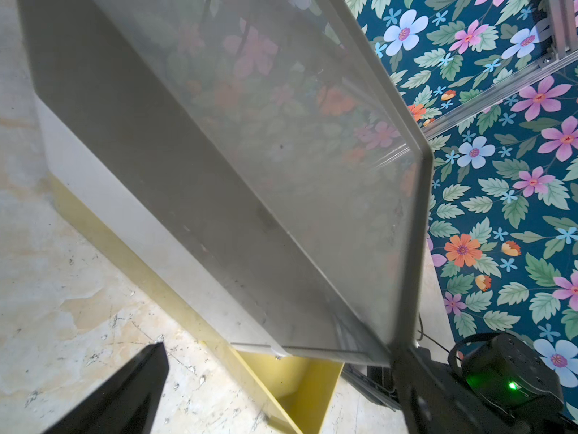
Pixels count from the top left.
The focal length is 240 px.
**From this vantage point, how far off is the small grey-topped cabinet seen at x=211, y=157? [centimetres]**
~7.9 cm

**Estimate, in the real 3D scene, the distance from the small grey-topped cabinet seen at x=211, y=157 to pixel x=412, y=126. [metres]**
~0.201 m

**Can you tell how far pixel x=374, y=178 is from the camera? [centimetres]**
~15.0 cm

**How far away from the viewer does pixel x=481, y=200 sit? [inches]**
~27.3 in

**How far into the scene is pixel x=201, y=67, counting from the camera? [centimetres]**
~8.7 cm

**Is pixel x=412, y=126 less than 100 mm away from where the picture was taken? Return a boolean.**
False

